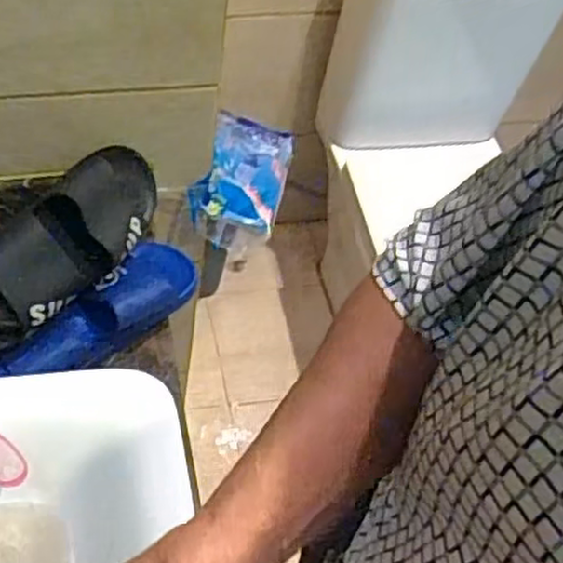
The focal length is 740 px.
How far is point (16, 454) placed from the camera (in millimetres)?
652

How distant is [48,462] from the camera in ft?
2.262

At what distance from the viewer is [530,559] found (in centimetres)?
28.4

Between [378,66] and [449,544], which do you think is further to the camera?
[378,66]

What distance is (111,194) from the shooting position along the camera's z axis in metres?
0.828

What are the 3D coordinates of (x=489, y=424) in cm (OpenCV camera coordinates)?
(8.1, 5.8, 30.4)

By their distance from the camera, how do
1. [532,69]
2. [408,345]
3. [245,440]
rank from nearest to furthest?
[408,345] → [245,440] → [532,69]

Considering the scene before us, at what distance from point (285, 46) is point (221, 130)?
23.80 inches

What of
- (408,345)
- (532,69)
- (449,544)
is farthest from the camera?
(532,69)

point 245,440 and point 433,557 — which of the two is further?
point 245,440

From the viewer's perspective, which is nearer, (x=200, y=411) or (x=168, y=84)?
(x=168, y=84)

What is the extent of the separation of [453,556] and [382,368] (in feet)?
0.386

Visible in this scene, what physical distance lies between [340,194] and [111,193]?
129.0cm

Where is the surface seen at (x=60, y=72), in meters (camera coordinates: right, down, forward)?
(-0.235, -0.222, 0.783)

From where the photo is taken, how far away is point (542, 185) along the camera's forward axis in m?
0.367

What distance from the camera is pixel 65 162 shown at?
0.893 m

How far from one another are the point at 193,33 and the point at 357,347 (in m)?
0.499

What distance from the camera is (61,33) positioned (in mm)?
758

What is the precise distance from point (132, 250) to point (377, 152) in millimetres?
840

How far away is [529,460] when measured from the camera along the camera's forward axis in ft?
0.929

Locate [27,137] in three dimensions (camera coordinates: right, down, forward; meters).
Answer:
(-0.293, -0.166, 0.838)

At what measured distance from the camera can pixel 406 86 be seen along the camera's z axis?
1775 millimetres

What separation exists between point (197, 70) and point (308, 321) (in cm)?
105.1
